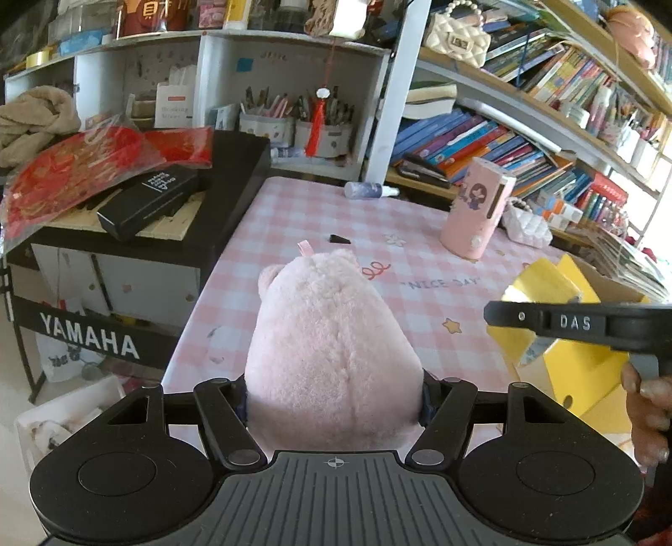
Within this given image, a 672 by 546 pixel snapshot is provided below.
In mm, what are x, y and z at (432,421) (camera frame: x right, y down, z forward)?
(25, 34, 75)

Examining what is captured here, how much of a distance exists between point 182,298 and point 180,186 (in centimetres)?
64.8

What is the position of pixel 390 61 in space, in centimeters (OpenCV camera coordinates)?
(10.0, -43.6, 47.7)

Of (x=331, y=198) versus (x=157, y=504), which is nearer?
(x=157, y=504)

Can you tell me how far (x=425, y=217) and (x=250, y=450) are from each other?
23.95 inches

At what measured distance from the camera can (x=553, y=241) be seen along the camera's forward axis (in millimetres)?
737

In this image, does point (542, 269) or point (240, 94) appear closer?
point (542, 269)

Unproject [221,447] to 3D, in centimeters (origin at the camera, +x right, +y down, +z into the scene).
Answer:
(-2.7, 3.6, 6.2)

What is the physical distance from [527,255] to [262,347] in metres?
0.68

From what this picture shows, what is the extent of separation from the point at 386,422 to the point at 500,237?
0.66m

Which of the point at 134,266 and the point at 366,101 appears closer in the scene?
the point at 366,101

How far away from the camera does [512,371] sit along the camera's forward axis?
33.1 centimetres

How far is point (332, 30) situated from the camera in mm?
387

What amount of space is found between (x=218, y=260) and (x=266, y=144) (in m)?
0.32

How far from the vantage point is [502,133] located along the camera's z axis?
61.8 centimetres

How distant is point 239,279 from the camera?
14.05 inches

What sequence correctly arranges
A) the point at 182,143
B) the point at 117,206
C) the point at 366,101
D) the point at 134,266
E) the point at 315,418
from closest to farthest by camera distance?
the point at 315,418
the point at 117,206
the point at 182,143
the point at 366,101
the point at 134,266

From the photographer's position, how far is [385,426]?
0.10 m

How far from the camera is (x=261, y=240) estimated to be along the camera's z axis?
42.7 cm

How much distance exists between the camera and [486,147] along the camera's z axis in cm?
64.2

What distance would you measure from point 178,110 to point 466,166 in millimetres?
707

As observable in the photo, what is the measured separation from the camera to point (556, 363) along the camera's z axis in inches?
12.85

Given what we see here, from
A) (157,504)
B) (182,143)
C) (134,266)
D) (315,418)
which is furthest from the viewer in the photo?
(134,266)
